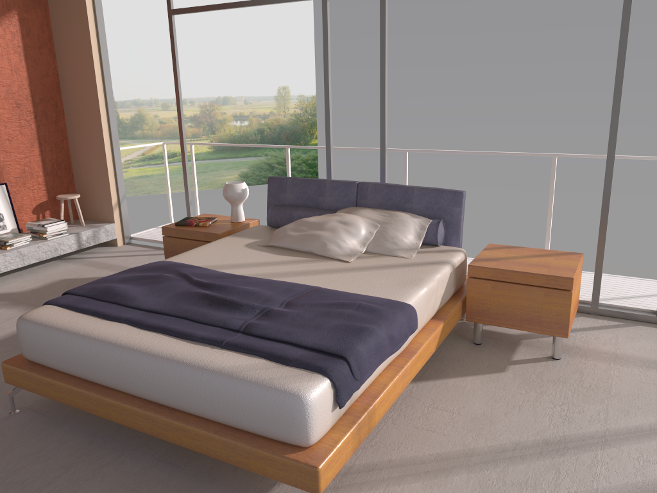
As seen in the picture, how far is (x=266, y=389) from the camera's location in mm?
2238

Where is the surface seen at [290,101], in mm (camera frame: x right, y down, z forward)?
(-1582, -6124, 23977)

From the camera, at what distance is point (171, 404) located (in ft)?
8.26

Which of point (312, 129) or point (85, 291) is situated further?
point (312, 129)

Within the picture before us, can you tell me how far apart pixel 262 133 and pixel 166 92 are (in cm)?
411

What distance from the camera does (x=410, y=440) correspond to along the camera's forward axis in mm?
2790

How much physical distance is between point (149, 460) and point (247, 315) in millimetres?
814

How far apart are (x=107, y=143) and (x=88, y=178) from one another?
52 centimetres

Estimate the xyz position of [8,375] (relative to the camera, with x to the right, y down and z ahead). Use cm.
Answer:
(-171, 69, 304)

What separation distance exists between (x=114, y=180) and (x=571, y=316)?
16.1 ft

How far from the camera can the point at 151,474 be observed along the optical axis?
260cm

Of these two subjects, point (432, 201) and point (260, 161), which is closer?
point (432, 201)

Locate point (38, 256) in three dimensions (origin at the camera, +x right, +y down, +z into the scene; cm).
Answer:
(-284, 10, 557)

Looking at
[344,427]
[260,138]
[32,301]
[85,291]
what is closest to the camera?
[344,427]

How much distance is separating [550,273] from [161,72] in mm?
21114

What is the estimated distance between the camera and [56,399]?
2.87m

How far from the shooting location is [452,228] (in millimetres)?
4094

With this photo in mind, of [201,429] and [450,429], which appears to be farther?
[450,429]

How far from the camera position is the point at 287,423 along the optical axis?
2.21 meters

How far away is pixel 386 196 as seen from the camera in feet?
14.1

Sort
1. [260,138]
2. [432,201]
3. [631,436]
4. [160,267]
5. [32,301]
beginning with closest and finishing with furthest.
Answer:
1. [631,436]
2. [160,267]
3. [432,201]
4. [32,301]
5. [260,138]

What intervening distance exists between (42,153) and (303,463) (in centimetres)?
528

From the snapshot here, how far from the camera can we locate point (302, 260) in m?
3.80
